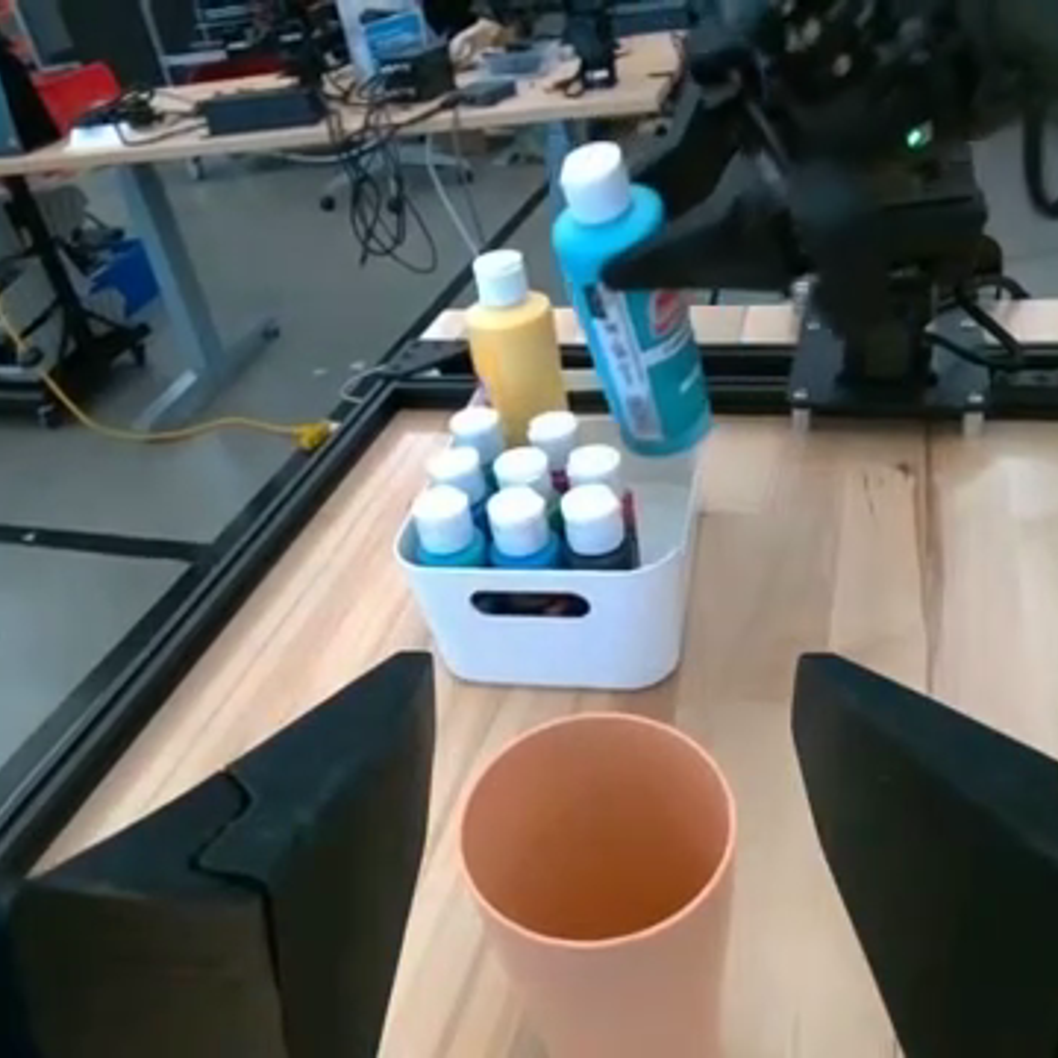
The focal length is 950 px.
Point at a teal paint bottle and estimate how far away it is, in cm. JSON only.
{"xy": [648, 357], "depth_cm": 44.3}
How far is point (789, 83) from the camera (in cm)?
37.7
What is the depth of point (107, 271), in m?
3.08
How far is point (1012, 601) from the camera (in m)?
0.48
